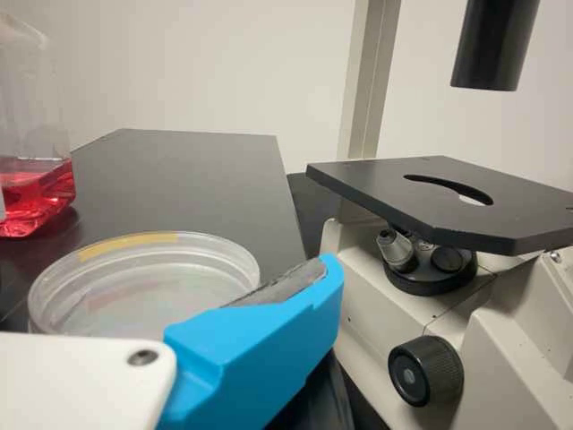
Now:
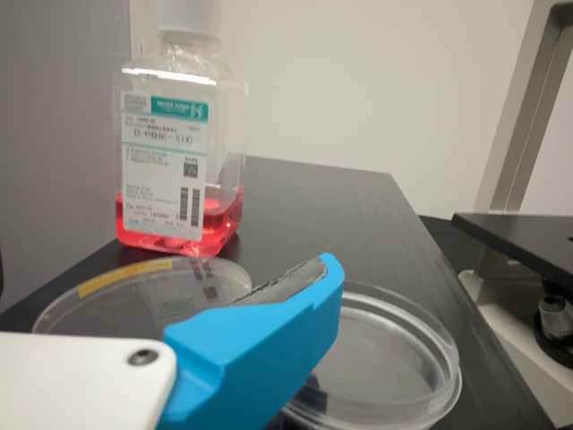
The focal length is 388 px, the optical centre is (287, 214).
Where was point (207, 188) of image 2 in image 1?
[0, 158]
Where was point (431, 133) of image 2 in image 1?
[324, 95]
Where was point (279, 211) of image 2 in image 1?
[134, 181]
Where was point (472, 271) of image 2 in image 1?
[333, 219]
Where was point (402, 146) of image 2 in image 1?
[298, 109]
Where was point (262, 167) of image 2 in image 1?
[134, 139]
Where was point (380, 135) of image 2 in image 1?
[275, 100]
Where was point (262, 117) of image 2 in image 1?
[150, 89]
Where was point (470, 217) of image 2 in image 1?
[322, 166]
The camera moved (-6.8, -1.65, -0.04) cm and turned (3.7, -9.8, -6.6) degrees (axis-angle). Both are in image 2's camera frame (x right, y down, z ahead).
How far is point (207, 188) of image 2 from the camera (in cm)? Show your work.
In image 1: (0, 158)
Lens distortion: small
With the camera's turn undone = (0, 158) rotated by (-3.7, 9.8, 6.6) degrees = (100, 162)
Disparity in x = 100 - 207 = -107 px
Pixels from centre = 100 - 287 = -187 px
Depth = (focal length * move right - pixels from centre * move ahead) / disparity = (388 * (-6.8) - (-187) * (-0.04)) / (-107) = (-2638.4 - 7.48) / (-107) = -2645.88 / (-107) = 24.7 cm
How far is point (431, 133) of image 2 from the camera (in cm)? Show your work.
In image 1: (324, 95)
Lens distortion: small
With the camera's turn undone = (324, 95) rotated by (-3.7, 9.8, 6.6) degrees = (404, 127)
Disparity in x = 404 - 431 = -27 px
Pixels from centre = 404 - 287 = 117 px
Depth = (focal length * move right - pixels from centre * move ahead) / disparity = (388 * (-6.8) - 117 * (-0.04)) / (-27) = (-2638.4 - (-4.68)) / (-27) = -2633.72 / (-27) = 97.5 cm
